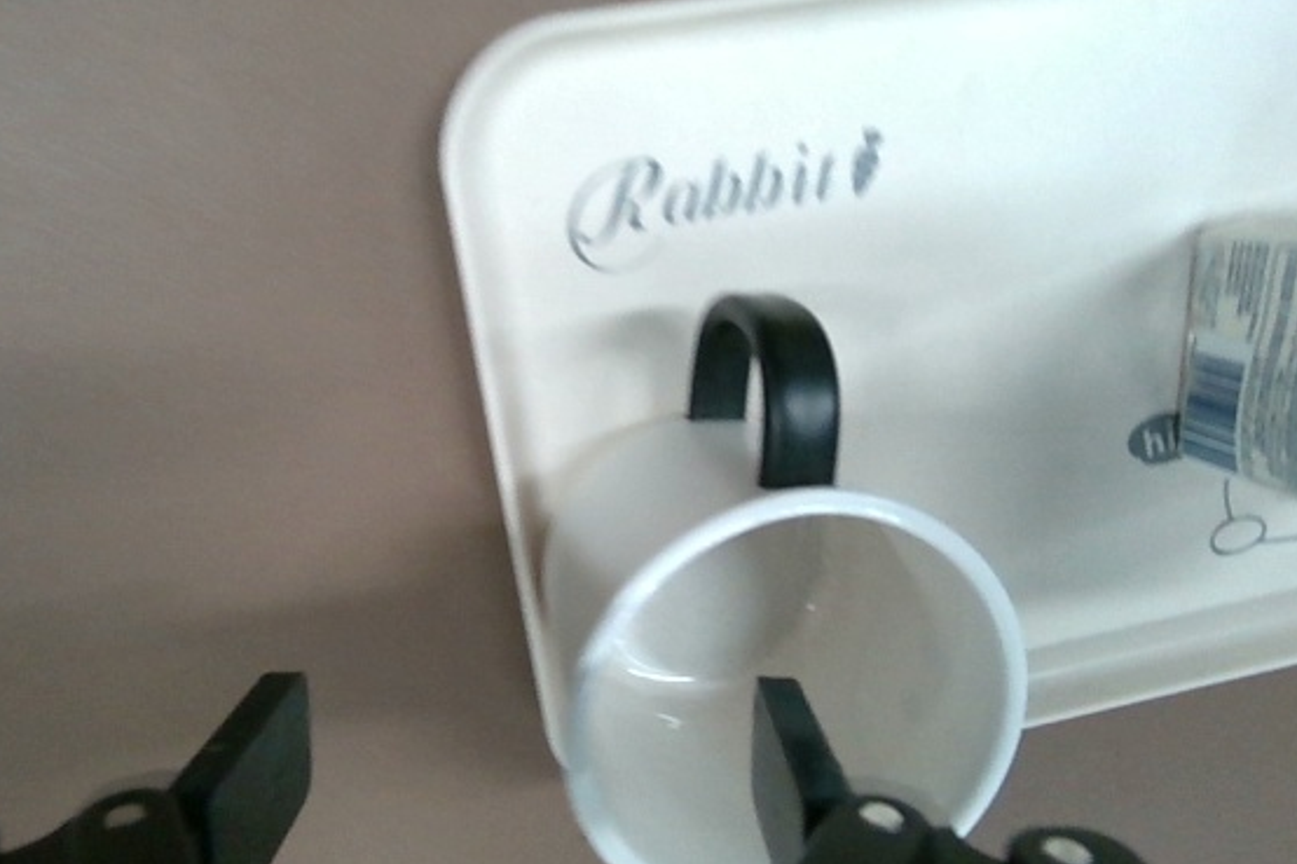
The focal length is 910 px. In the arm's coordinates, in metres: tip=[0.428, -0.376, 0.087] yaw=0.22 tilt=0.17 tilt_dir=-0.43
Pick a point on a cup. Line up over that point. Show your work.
Cup: at (813, 621)
Going straight down, the gripper lands at: (504, 556)
Error right in the image ~ 0.088 m
Error up in the image ~ -0.023 m
Image right, in the arm's axes = (cos(yaw), sin(yaw)) = (cos(0.22), sin(0.22)) = (0.976, 0.218)
Image up, in the arm's axes = (-sin(yaw), cos(yaw)) = (-0.218, 0.976)
Move = error right * image right + error up * image up = 0.088 * (0.976, 0.218) + (-0.023) * (-0.218, 0.976) = (0.091, -0.003) m
Target = tip + move = (0.428, -0.376) + (0.091, -0.003) = (0.519, -0.379) m
Length of the move = sqrt(0.091**2 + (-0.003)**2) = 0.091 m
Lined up already (within 0.02 m)? 0.091 >= 0.02, so no
